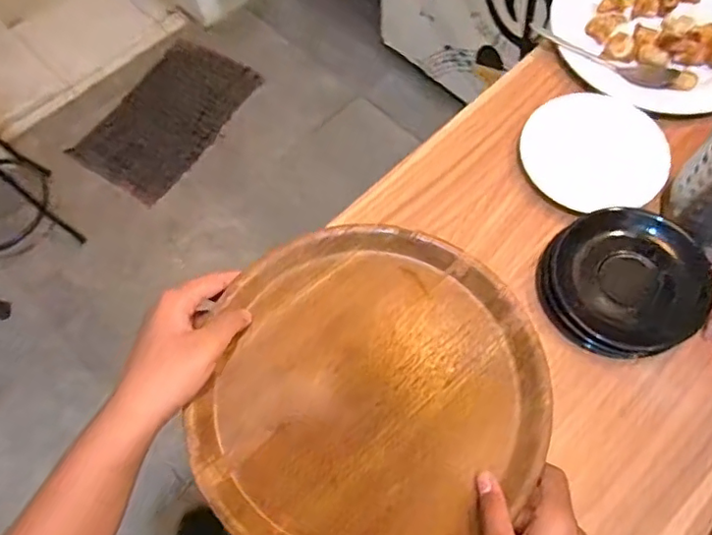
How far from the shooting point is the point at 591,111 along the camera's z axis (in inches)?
24.70

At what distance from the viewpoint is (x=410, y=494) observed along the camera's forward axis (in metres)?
0.448

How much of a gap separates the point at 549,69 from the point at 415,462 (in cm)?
46.9

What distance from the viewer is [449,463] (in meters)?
0.456

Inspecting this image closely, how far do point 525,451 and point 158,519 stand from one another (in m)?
1.180

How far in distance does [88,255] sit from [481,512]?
1648 mm

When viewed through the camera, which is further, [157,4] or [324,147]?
[157,4]

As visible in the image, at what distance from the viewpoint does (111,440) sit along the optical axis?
0.408m

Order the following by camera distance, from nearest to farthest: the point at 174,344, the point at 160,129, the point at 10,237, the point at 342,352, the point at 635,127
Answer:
the point at 174,344 → the point at 342,352 → the point at 635,127 → the point at 10,237 → the point at 160,129

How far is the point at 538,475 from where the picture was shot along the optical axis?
44.0 centimetres

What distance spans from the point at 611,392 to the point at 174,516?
1.192 m

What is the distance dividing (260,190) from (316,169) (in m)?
0.195

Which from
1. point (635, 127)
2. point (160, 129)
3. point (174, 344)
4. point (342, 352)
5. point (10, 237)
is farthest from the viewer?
point (160, 129)

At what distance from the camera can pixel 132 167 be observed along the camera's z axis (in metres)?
1.906

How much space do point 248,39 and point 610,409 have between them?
78.72 inches

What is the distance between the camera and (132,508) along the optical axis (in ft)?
4.363

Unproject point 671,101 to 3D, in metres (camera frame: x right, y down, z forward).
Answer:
(0.345, -0.179, 0.638)

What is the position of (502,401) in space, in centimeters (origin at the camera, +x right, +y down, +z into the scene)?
(12.2, 11.3, 46.9)

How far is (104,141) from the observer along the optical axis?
6.284 feet

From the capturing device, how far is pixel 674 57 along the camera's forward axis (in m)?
0.668

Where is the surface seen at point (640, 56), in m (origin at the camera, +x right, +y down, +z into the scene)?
(0.322, -0.235, 0.664)

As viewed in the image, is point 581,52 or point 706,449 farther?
point 581,52
